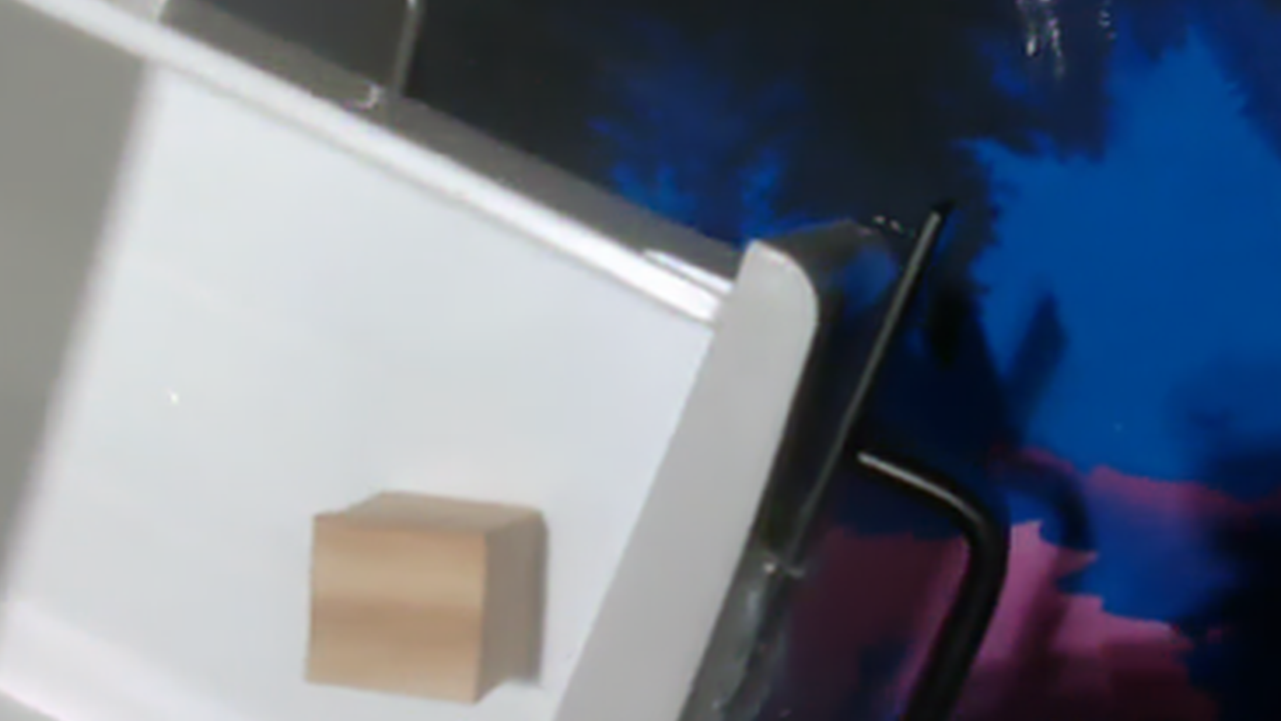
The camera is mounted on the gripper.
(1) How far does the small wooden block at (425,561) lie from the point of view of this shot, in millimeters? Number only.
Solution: 266
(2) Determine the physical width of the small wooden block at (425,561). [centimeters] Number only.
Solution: 4.0
